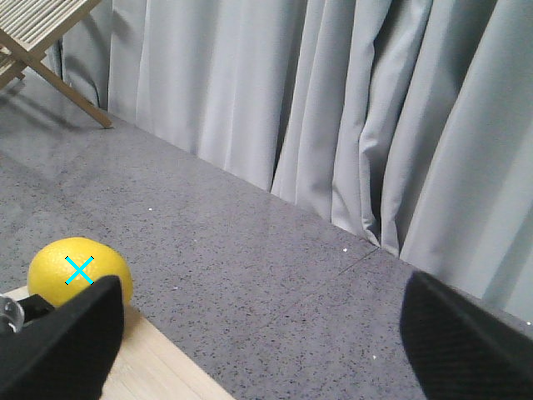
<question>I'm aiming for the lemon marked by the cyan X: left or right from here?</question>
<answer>The lemon marked by the cyan X? left.</answer>
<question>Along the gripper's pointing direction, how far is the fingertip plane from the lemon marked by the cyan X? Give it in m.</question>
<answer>Roughly 0.160 m ahead of the tips.</answer>
